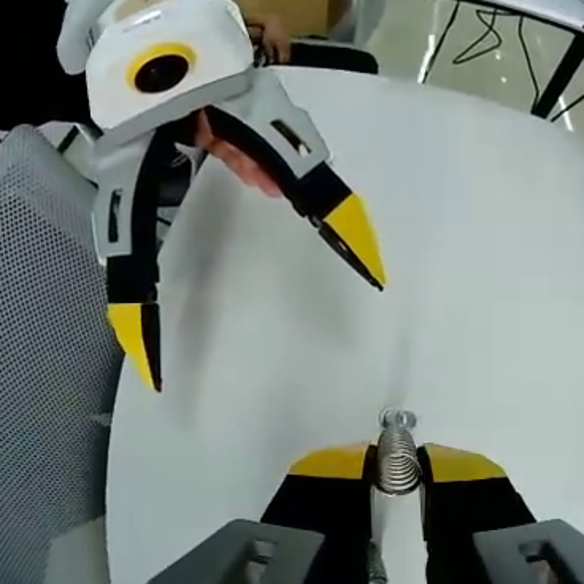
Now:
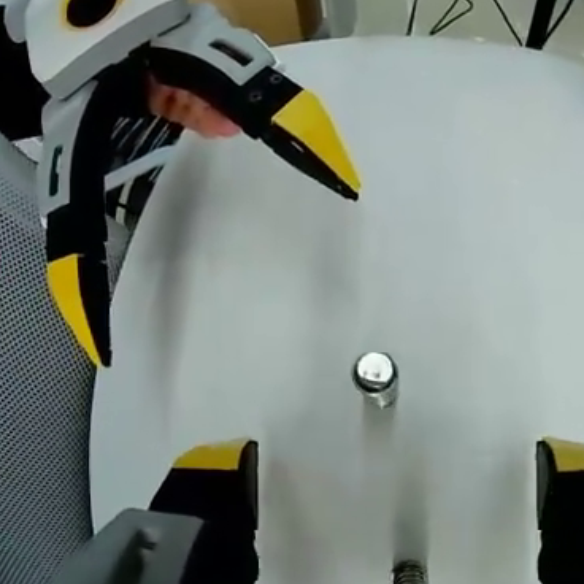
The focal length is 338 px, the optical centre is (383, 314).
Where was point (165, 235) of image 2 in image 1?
[194, 258]
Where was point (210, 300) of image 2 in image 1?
[236, 331]
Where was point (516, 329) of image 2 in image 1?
[469, 393]
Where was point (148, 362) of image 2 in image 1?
[177, 374]
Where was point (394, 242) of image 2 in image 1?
[390, 309]
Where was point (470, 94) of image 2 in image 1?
[478, 167]
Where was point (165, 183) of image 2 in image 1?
[194, 200]
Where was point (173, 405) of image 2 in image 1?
[200, 413]
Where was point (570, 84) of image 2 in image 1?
[571, 166]
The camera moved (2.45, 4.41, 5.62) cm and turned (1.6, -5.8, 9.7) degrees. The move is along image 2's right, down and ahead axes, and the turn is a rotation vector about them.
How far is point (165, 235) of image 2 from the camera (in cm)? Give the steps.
Match in image 1: (194, 258)
Lens distortion: too large to triangulate
Depth by eye ≈ 20.8 cm
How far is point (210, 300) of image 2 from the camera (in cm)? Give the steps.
Match in image 1: (236, 331)
Lens distortion: too large to triangulate
Depth by eye ≈ 18.6 cm
